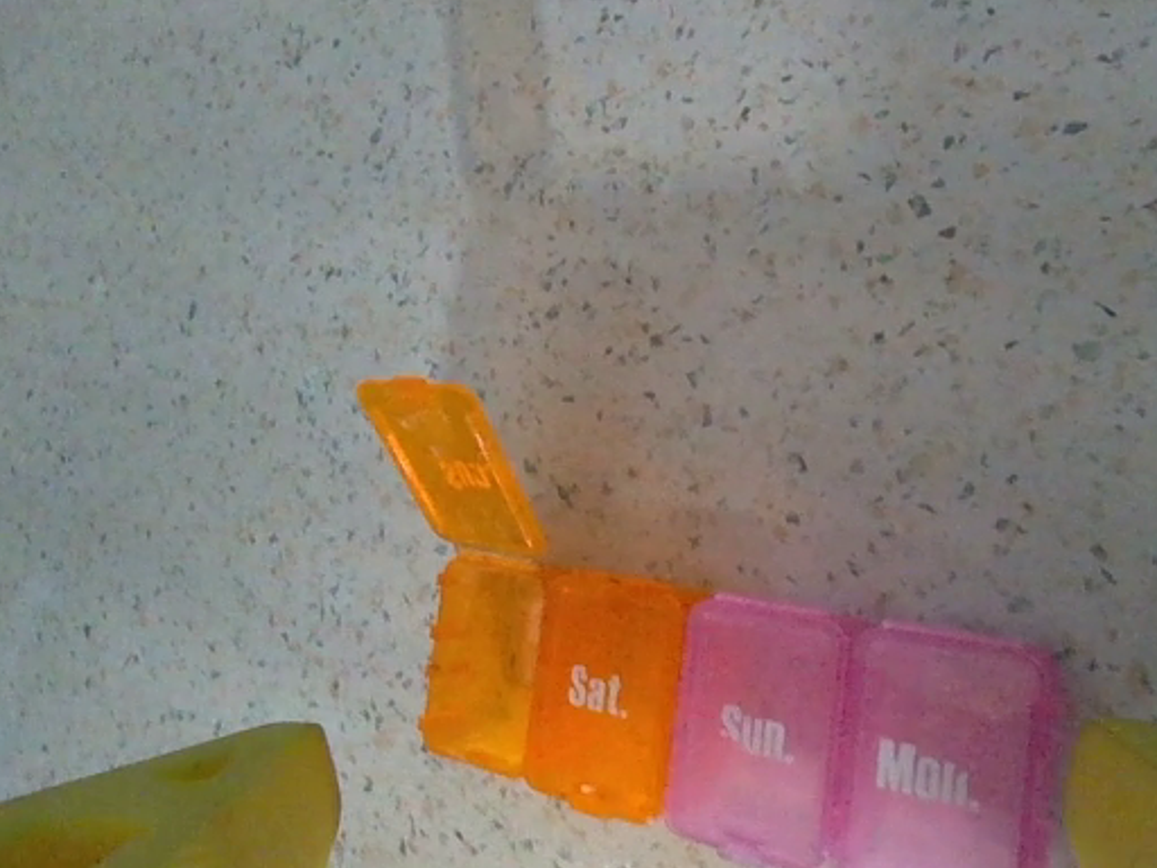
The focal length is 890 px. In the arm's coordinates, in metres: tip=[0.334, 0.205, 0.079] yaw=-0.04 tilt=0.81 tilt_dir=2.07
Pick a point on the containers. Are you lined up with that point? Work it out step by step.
Containers: pixel (740, 735)
Spot straight below the gripper: (846, 723)
Offset right in the image: about -0.017 m
Offset up in the image: about -0.003 m
Image right, in the arm's axes = (cos(yaw), sin(yaw)) = (cos(-0.04), sin(-0.04)) = (0.999, -0.040)
Image up, in the arm's axes = (-sin(yaw), cos(yaw)) = (0.040, 0.999)
Move = offset right * image right + offset up * image up = -0.017 * (0.999, -0.040) + (-0.003) * (0.040, 0.999) = (-0.017, -0.002) m
Goal = tip + move = (0.334, 0.205) + (-0.017, -0.002) = (0.317, 0.203) m
Distance to move = sqrt((-0.017)^2 + (-0.002)^2) = 0.017 m
Lined up (within 0.02 m)? 0.017 < 0.02, so yes
